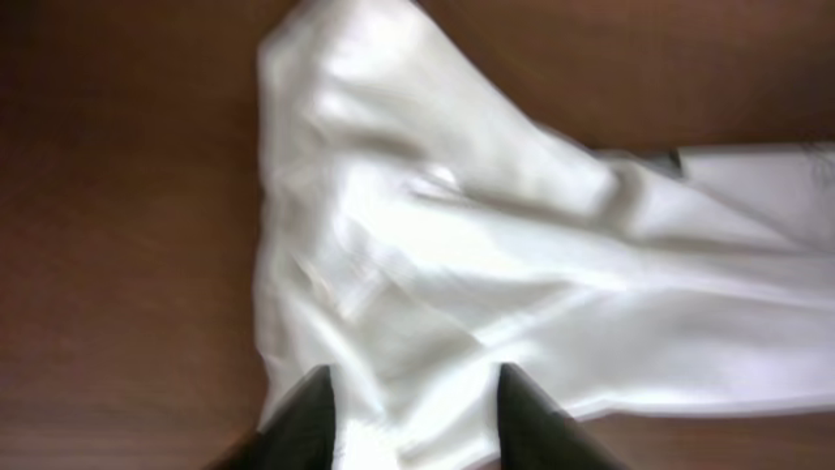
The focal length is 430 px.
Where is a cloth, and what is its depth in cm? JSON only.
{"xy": [474, 248], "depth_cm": 20.6}
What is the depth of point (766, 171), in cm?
25.5
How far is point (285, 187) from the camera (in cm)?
20.7
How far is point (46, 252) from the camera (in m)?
0.195
